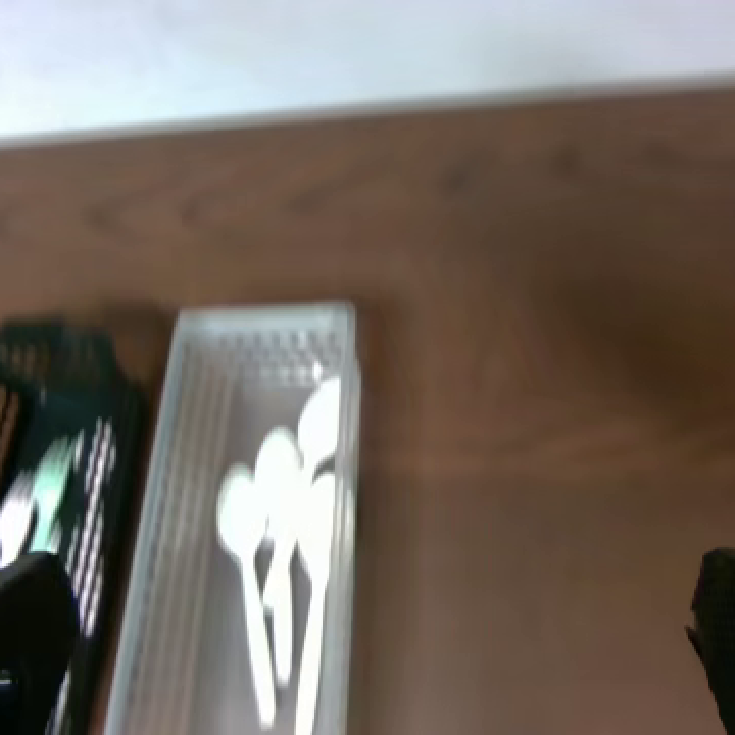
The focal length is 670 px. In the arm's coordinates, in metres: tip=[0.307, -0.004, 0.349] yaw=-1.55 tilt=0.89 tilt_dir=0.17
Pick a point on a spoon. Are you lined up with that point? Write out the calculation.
Spoon: at (243, 503)
Where the gripper would land if lowered straight down: (471, 668)
Error right in the image: about -0.156 m
Error up in the image: about 0.107 m
Image right, in the arm's axes = (cos(yaw), sin(yaw)) = (cos(-1.55), sin(-1.55)) = (0.021, -1.000)
Image up, in the arm's axes = (-sin(yaw), cos(yaw)) = (1.000, 0.021)
Move = error right * image right + error up * image up = -0.156 * (0.021, -1.000) + 0.107 * (1.000, 0.021) = (0.104, 0.158) m
Goal = tip + move = (0.307, -0.004) + (0.104, 0.158) = (0.411, 0.154) m
Distance to move = sqrt(0.104^2 + 0.158^2) = 0.189 m
Lined up (within 0.02 m)? 0.189 >= 0.02, so no
